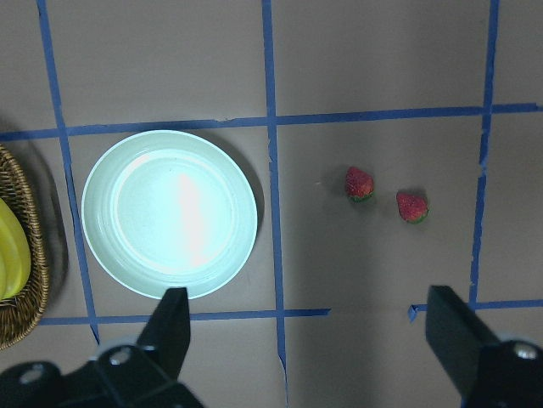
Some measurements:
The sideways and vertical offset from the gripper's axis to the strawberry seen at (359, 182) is 70 millimeters right and 3 millimeters up.
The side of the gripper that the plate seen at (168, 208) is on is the left.
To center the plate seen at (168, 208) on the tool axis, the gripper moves 145 millimeters left and 31 millimeters down.
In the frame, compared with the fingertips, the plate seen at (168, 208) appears higher.
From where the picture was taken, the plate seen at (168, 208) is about 460 millimeters away.
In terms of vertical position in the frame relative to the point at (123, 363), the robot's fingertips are further up.
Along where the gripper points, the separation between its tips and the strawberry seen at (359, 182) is 280 millimeters.
